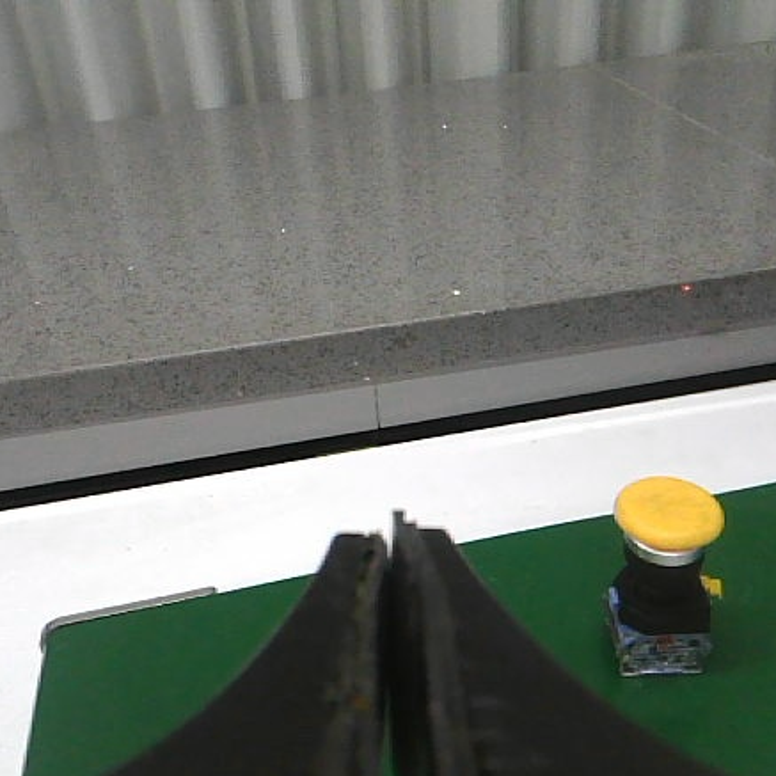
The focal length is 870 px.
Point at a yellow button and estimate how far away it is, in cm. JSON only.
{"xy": [665, 514], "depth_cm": 31.0}
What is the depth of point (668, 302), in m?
0.59
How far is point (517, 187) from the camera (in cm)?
75.0
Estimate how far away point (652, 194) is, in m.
0.71
